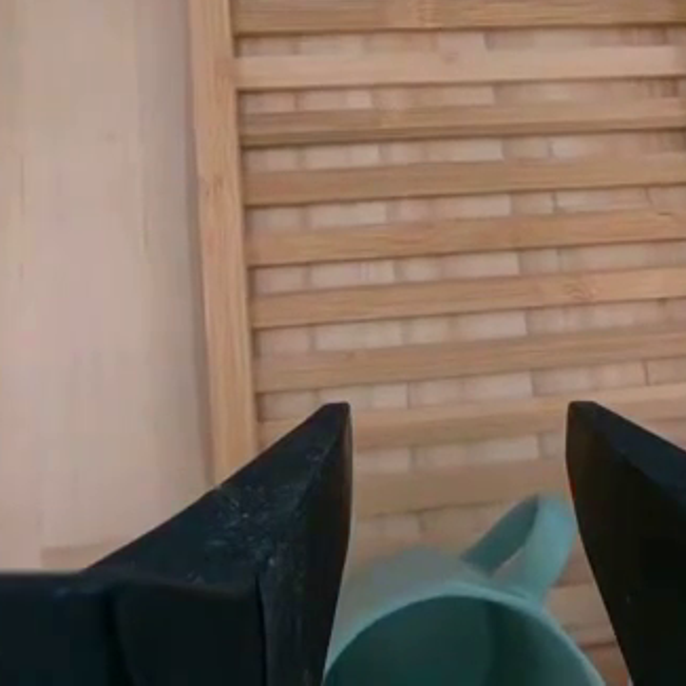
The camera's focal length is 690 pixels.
I need the distance between the fingertips and the teal-green mug. Answer in cm. Format: JSON
Answer: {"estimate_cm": 18.4}
